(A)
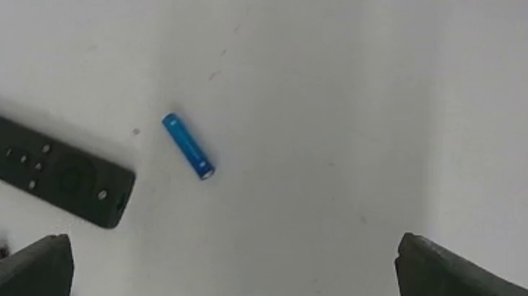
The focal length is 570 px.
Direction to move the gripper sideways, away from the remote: right.
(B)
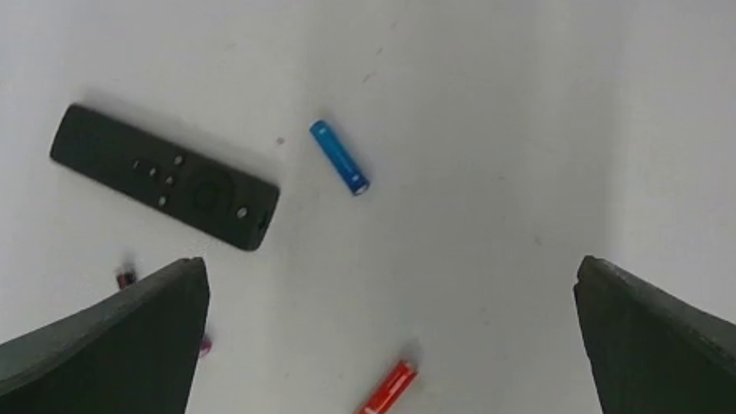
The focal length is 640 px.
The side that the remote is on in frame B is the left.
